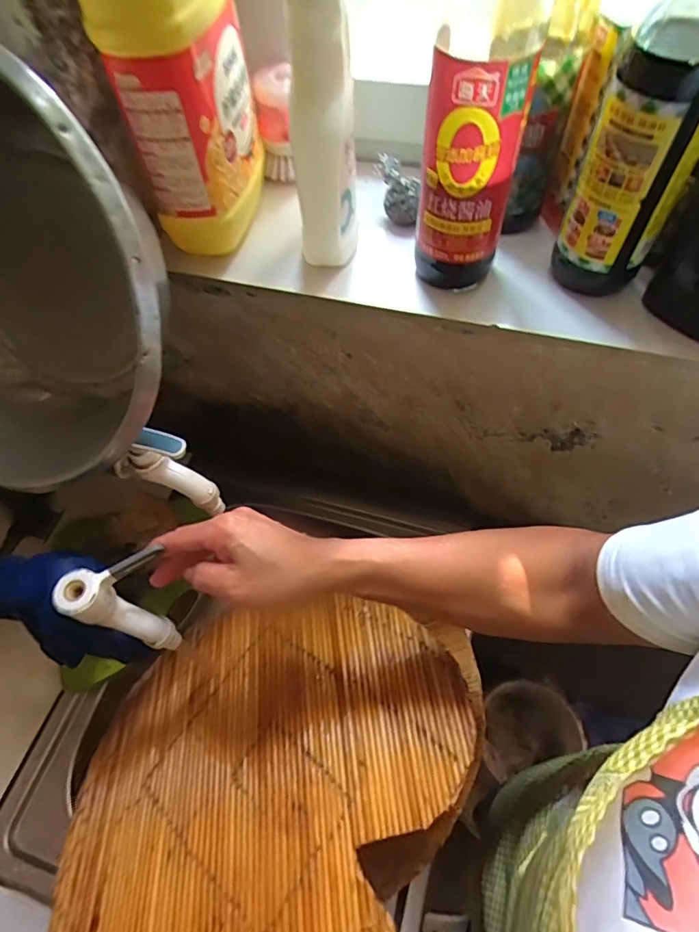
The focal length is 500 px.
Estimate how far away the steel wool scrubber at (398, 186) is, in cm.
44.0
